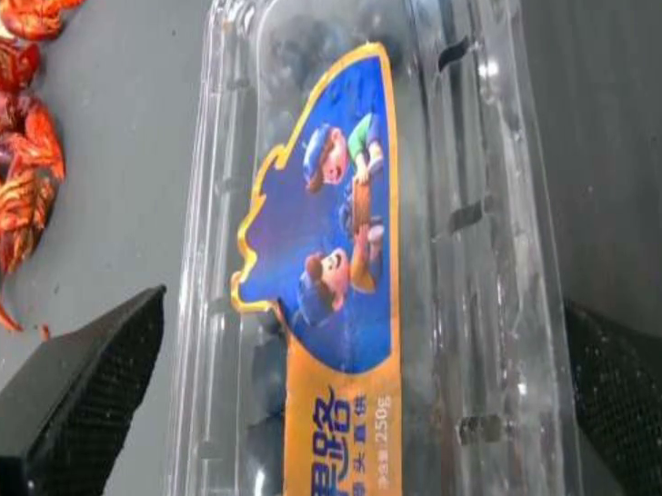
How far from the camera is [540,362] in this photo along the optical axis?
116mm

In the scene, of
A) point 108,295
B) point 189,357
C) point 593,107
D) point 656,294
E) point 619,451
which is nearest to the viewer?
point 619,451

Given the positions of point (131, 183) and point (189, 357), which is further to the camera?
point (131, 183)

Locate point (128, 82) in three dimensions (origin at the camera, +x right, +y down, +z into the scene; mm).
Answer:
(-124, -76, 268)

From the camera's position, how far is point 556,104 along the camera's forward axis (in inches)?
5.42

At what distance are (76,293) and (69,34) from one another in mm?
183

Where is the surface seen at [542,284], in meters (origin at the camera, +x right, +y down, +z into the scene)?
(0.058, 0.008, 0.124)

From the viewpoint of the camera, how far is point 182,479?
0.536 feet

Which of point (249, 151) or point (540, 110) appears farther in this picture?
point (249, 151)

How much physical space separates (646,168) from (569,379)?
0.156 feet

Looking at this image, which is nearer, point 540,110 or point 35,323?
point 540,110

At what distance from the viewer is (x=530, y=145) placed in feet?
0.451

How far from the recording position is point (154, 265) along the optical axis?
0.680ft

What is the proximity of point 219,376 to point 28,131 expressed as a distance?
21.1 cm

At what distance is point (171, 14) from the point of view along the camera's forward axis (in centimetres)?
26.6

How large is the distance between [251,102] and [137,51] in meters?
0.118

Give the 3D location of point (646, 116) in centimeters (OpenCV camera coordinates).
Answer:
(8.6, -2.7, 12.5)

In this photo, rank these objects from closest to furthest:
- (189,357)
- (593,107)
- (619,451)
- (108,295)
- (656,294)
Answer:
(619,451) → (656,294) → (593,107) → (189,357) → (108,295)

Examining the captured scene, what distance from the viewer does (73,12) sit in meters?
0.339

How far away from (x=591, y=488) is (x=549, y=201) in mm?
59

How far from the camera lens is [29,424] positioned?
6.9 centimetres

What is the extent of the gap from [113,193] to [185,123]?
0.055 m

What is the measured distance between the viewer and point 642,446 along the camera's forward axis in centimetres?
8.4
